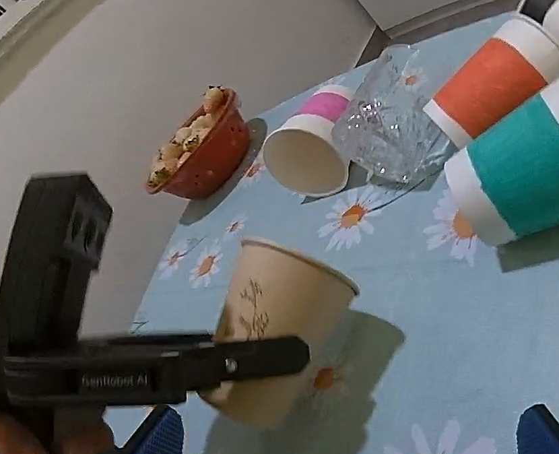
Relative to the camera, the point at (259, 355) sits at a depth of 0.18 m.
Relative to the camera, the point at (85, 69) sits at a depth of 0.80 m.
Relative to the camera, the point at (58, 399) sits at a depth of 0.14 m.
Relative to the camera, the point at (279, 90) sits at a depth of 1.19 m.
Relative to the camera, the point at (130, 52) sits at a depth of 0.88 m.
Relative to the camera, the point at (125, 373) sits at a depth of 0.14 m.
